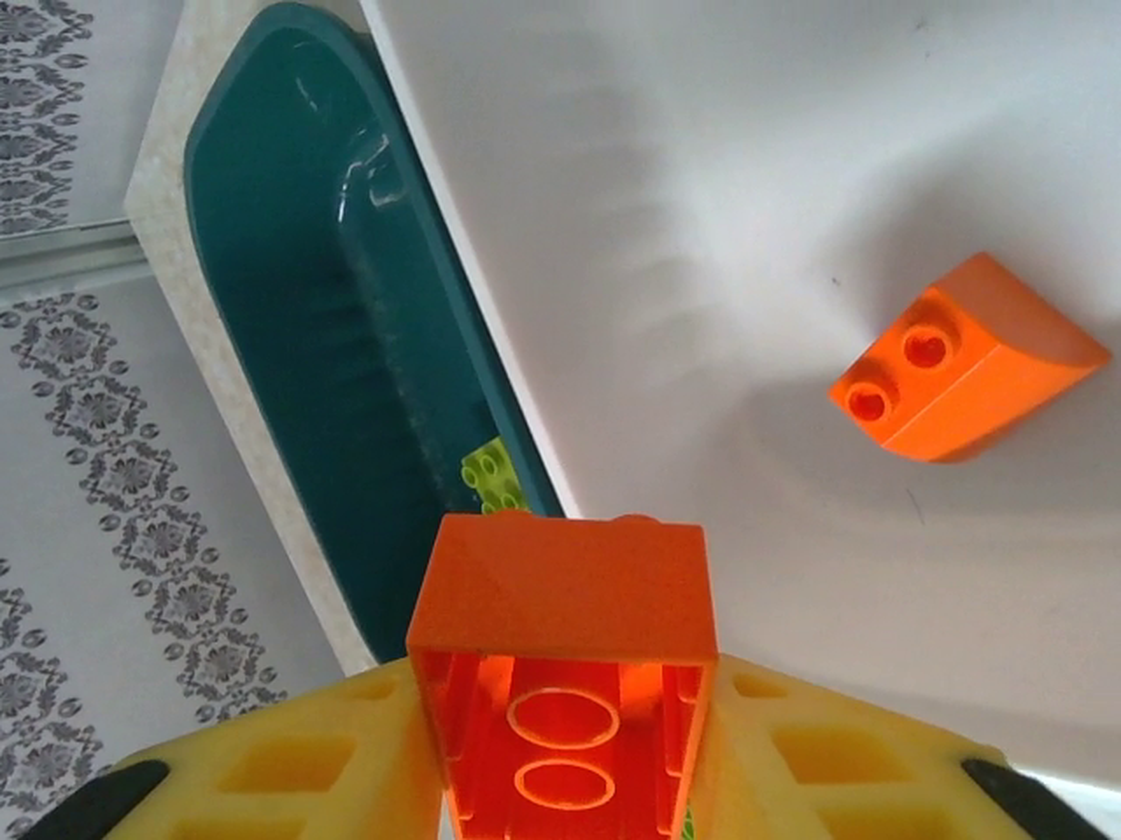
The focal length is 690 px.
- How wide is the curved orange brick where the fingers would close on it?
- 4 cm wide.
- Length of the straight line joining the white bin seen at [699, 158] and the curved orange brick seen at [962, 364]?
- 9 cm
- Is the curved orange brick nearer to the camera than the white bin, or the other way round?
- The curved orange brick, by the look of it.
